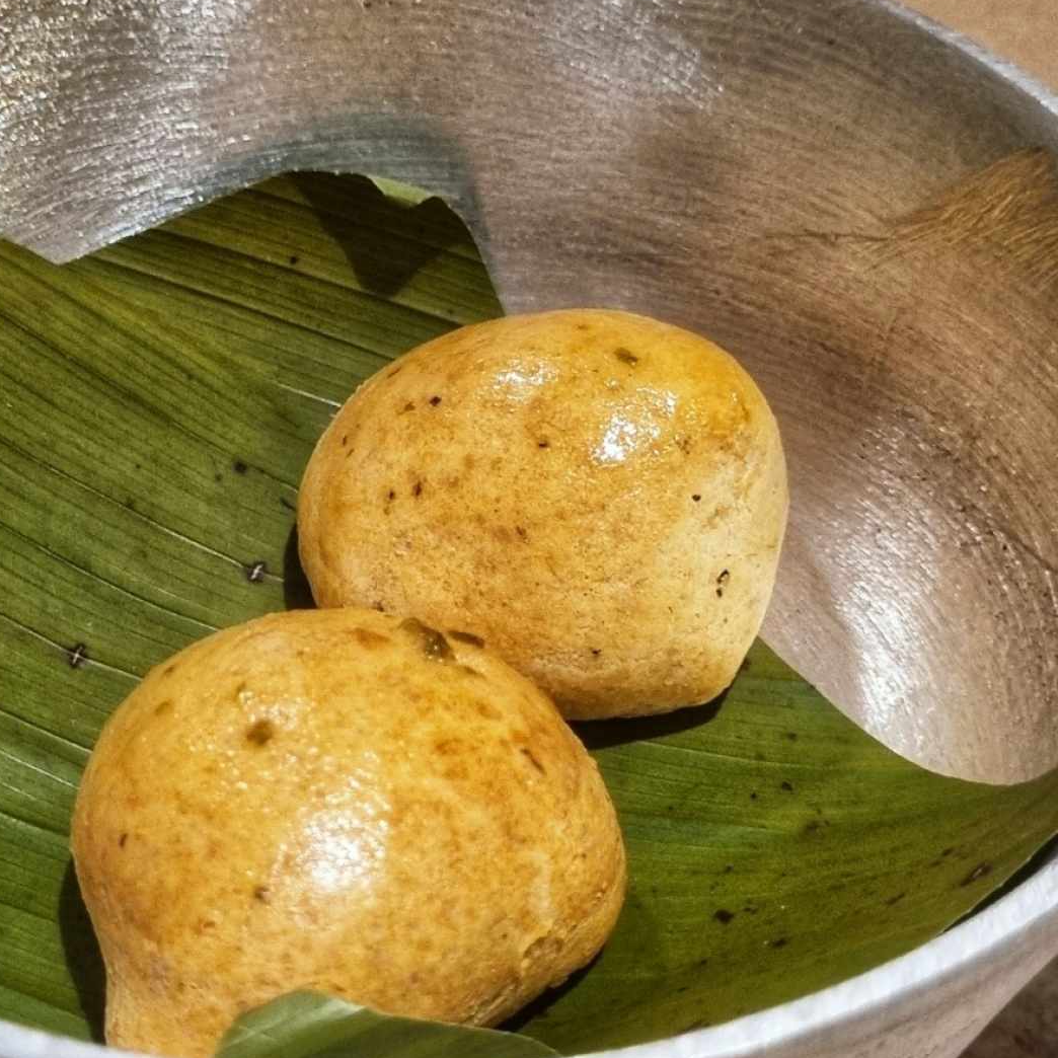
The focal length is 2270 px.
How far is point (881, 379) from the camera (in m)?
0.33
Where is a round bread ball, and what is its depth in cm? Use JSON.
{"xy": [336, 831], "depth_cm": 24.6}
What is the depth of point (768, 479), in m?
0.29
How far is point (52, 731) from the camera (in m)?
0.30
